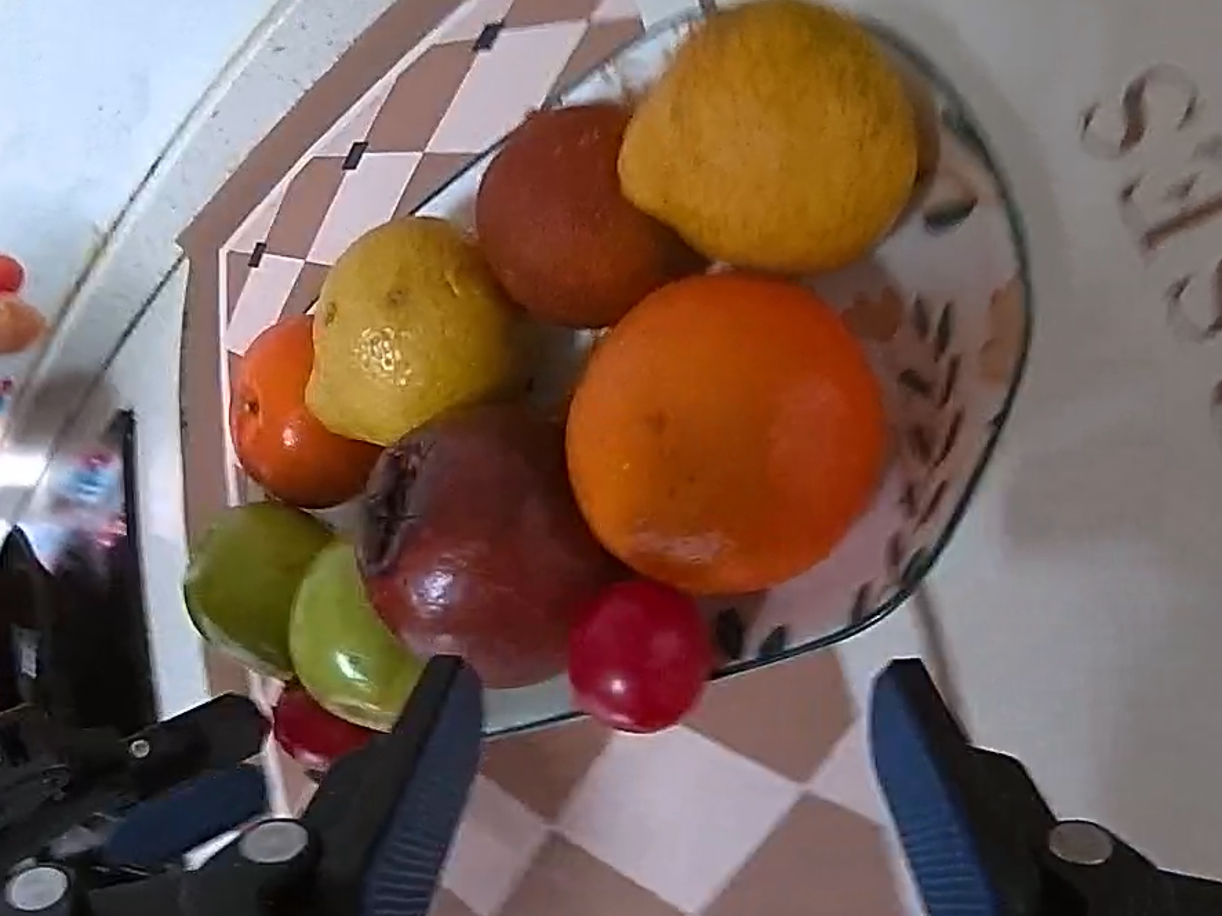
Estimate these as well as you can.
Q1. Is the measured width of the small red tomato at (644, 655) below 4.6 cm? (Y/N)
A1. Y.

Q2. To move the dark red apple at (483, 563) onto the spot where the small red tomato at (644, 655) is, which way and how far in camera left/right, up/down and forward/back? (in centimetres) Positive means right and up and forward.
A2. (3.4, -1.7, -0.8)

